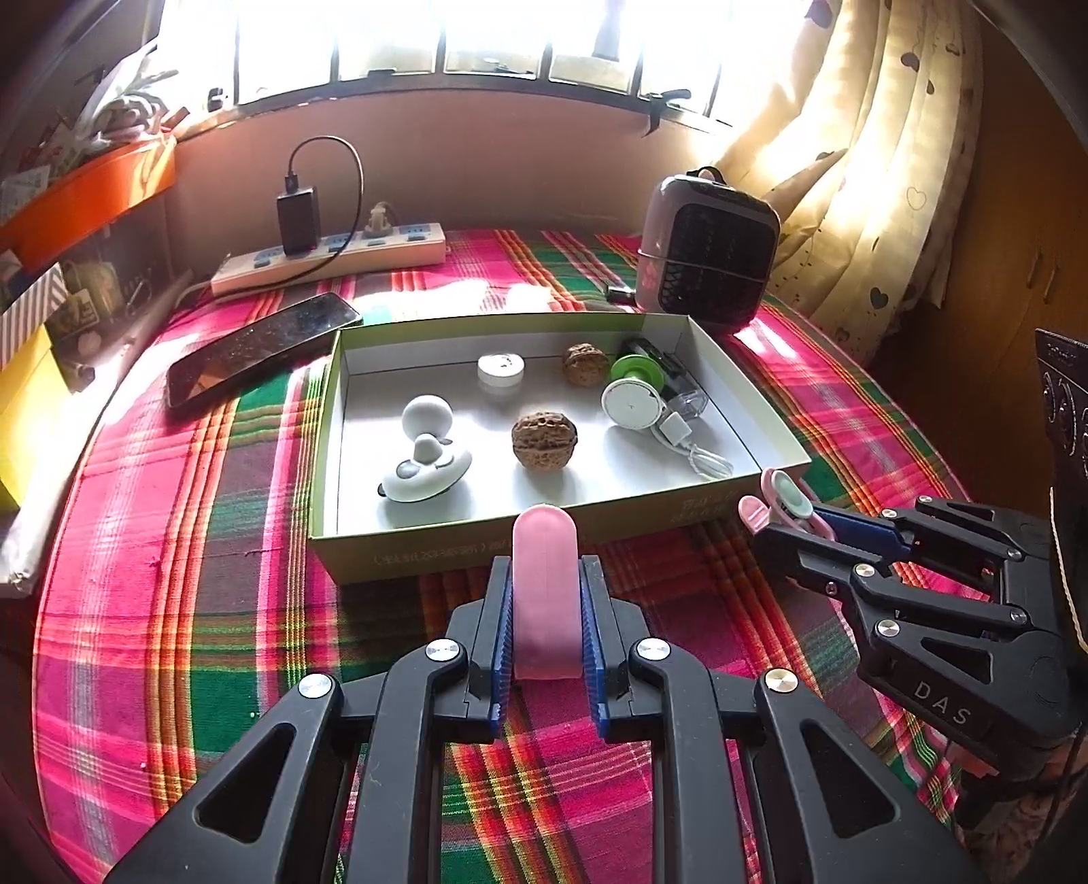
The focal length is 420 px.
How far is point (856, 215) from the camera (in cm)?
50.7
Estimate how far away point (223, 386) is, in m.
0.217
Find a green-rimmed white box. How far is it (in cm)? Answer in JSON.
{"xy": [349, 535], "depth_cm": 13.2}
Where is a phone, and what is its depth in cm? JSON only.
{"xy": [247, 354], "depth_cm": 23.7}
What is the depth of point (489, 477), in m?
0.204
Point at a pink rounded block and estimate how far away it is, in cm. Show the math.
Location: (545, 538)
Opposite edges: (513, 592), (579, 591)
Span in the image = √((579 − 513)² + (592 − 591)²) = 66 px
Actual span ≈ 1.7 cm
Distance = focal length × actual span ÷ span in the image = 420 × 1.7 ÷ 66 = 10.8 cm
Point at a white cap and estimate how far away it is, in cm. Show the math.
Location: (500, 369)
Opposite edges: (477, 370), (523, 370)
Span in the image = 523 − 477 = 46 px
Actual span ≈ 2.6 cm
Distance = focal length × actual span ÷ span in the image = 420 × 2.6 ÷ 46 = 23.7 cm
